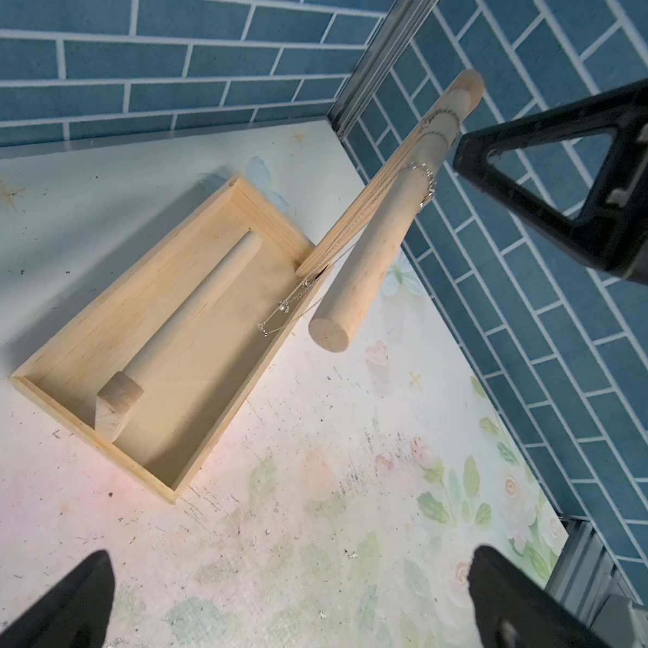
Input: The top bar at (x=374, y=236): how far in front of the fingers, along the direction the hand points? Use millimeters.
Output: 107
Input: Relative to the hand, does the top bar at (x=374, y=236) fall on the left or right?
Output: right
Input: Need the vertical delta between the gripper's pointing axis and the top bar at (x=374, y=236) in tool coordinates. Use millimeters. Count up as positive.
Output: 55
